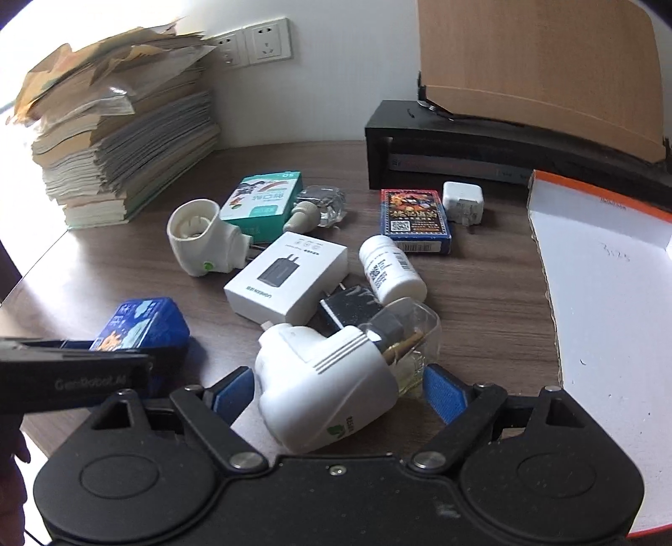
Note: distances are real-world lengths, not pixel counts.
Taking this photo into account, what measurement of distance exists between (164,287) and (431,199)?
0.888 ft

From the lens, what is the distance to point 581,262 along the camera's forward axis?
0.229m

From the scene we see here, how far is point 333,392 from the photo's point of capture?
0.111 metres

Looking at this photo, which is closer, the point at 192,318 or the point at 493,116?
the point at 192,318

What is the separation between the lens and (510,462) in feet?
0.163

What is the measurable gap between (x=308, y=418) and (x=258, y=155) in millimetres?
504

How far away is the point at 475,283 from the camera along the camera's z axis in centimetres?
22.9

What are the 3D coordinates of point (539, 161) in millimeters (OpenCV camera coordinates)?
(252, -167, 310)

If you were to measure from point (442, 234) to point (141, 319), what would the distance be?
0.773 feet

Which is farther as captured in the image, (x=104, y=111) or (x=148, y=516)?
(x=104, y=111)

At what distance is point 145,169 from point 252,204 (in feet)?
0.832

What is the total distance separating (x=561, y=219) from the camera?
0.281m

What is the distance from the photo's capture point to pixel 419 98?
316 millimetres

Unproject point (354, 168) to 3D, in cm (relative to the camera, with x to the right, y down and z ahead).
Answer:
(2.2, -17.5, 41.2)

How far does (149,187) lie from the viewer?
1.338 ft

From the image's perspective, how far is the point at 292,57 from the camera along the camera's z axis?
1.405ft

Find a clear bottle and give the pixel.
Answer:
[422,344]

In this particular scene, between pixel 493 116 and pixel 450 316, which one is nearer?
pixel 450 316
